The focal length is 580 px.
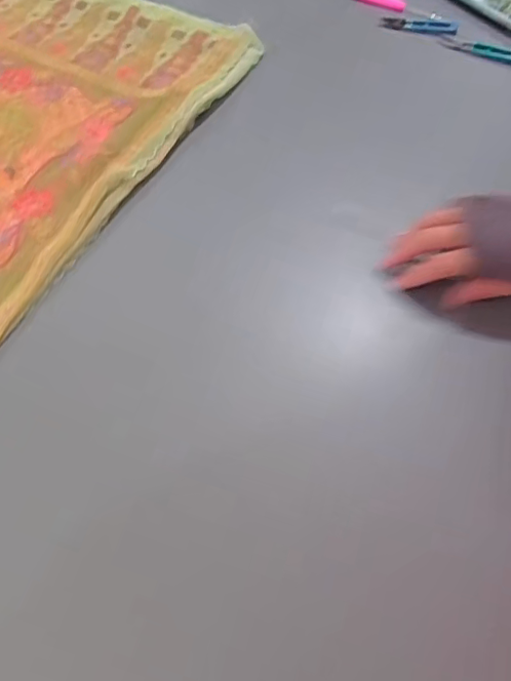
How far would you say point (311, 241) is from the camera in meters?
0.56

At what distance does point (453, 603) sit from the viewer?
1.715 ft

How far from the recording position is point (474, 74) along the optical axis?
0.71 metres

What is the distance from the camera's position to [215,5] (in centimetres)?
87.6

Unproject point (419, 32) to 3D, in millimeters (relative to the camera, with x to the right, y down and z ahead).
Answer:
(220, -414, 741)

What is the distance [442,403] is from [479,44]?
0.49m

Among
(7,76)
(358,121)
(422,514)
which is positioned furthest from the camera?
(358,121)

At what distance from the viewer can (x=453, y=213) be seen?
50.5 centimetres

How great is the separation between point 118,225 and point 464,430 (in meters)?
0.38

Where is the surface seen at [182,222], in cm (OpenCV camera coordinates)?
(-7.2, -11.6, 55.4)

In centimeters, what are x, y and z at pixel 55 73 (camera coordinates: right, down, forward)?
(-24.4, -32.6, 67.8)

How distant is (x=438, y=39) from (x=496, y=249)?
39.8 cm

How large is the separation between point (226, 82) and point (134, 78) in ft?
0.38

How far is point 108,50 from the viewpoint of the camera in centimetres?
70.2

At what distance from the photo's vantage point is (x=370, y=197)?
0.80 m

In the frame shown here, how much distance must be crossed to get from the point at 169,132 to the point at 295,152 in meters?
0.20

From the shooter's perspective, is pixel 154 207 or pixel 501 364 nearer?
pixel 501 364

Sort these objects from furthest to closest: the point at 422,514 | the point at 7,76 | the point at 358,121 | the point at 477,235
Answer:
the point at 358,121
the point at 7,76
the point at 422,514
the point at 477,235

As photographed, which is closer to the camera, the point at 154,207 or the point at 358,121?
the point at 154,207

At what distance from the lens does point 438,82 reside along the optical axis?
71.8cm

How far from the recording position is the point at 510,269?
485 millimetres

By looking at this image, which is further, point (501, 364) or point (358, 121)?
point (358, 121)

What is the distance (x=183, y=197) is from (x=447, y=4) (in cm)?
50.1
